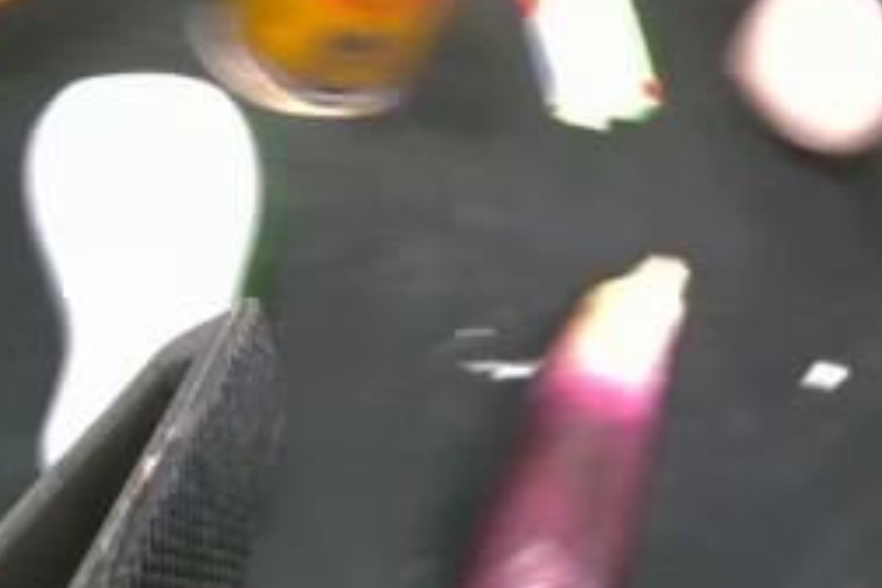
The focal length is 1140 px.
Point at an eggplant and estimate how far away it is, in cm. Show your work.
Position in the image: (547, 561)
Edges: (512, 468), (639, 506)
Size in the image = sqrt((639 - 512)^2 + (506 - 468)^2) = 133 px
Physical size ≈ 3.8 cm
Depth = focal length * physical size / size in the image = 1140 * 3.8 / 133 = 32.6 cm
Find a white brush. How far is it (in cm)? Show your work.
Position in the image: (145, 187)
Edges: (47, 272), (247, 262)
Size in the image = sqrt((247 - 47)^2 + (272 - 262)^2) = 200 px
Physical size ≈ 5.4 cm
Depth = focal length * physical size / size in the image = 1140 * 5.4 / 200 = 30.8 cm
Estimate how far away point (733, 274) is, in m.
0.423
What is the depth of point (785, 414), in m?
0.408
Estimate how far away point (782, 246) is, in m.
0.441
